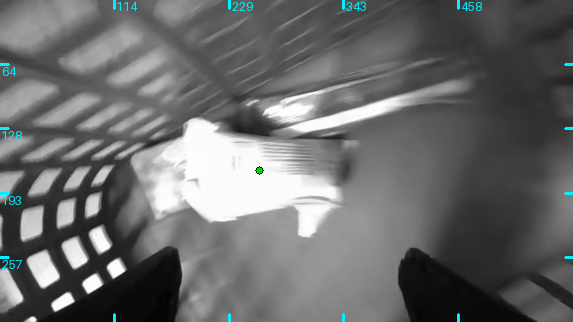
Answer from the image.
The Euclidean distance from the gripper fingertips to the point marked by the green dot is 9.9 centimetres.
